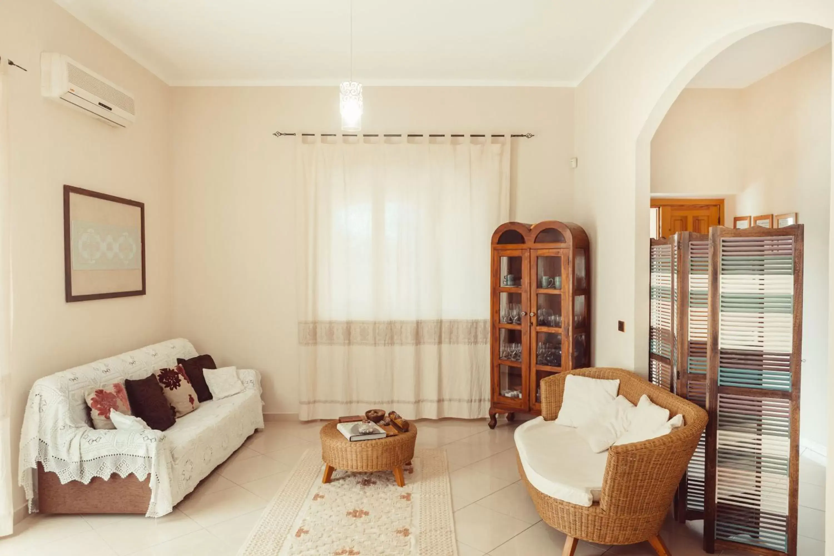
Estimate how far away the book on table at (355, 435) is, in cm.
318.6
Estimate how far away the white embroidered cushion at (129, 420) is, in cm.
288.3
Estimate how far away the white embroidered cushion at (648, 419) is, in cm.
270.9
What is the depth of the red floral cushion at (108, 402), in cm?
301.0
